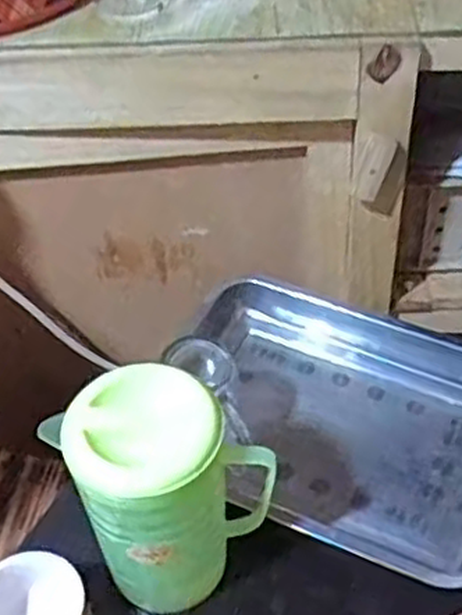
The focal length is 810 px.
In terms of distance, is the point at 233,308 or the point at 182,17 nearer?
the point at 182,17

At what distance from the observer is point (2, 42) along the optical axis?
73.2 centimetres

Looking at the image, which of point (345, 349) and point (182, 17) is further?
point (345, 349)

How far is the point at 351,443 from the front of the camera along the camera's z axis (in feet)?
2.552

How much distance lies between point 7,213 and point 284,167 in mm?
304

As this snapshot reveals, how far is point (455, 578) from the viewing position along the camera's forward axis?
25.37 inches

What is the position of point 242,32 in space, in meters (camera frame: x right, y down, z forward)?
(0.011, -0.252, 0.744)

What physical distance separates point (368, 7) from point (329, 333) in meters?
0.330

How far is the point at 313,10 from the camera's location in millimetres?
764

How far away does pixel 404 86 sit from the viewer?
75.9 centimetres

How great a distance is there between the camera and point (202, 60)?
0.737 m

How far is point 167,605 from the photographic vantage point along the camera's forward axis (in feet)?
2.189

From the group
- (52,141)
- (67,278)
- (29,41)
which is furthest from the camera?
(67,278)

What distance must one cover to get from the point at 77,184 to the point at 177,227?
0.401 feet

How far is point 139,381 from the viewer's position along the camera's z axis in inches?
22.49

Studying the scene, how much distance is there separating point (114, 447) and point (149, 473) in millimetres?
30

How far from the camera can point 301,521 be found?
67.6cm

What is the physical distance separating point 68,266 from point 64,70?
26.1 centimetres

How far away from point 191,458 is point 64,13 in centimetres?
46.1

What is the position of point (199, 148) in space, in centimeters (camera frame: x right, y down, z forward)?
(-3.2, -16.1, 81.9)

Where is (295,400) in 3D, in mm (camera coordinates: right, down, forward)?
(65, 93, 815)

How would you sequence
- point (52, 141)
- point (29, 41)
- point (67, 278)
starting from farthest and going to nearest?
point (67, 278) > point (52, 141) > point (29, 41)

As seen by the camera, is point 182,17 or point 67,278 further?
point 67,278
